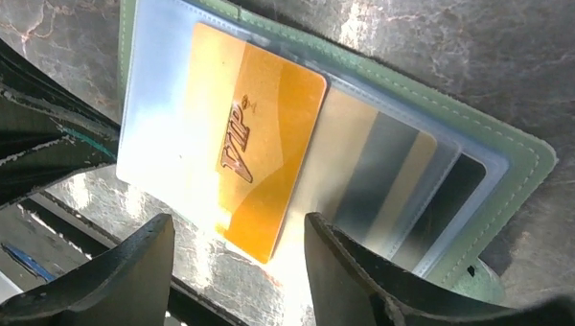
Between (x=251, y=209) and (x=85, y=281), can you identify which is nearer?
(x=85, y=281)

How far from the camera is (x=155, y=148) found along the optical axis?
0.178m

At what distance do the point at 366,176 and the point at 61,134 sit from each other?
0.400 ft

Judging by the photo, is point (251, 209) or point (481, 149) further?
point (251, 209)

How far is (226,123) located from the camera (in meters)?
0.157

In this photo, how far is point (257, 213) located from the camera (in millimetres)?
167

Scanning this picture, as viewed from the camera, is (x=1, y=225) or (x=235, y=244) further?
(x=1, y=225)

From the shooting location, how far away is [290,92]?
14.1cm

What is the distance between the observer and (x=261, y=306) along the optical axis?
201 millimetres

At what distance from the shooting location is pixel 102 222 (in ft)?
0.829

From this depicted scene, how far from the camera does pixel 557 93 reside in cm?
11.1

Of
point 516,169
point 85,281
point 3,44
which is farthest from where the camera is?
point 3,44

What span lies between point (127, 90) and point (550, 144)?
0.151 m

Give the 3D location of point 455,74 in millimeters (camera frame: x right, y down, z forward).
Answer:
(46, -24, 120)

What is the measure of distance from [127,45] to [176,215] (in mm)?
86

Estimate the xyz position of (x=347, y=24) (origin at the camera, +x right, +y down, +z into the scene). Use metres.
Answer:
(0.018, -0.042, 0.129)

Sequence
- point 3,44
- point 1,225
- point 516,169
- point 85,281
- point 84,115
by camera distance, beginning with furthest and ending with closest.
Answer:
1. point 1,225
2. point 84,115
3. point 3,44
4. point 516,169
5. point 85,281

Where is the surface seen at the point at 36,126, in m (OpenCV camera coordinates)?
(-0.098, -0.015, 0.153)

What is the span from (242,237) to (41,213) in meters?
0.209

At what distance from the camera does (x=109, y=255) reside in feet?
0.319

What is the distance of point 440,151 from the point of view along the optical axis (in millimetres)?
130

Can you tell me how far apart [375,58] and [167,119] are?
8.7 cm

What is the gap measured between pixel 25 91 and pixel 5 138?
1.05 inches
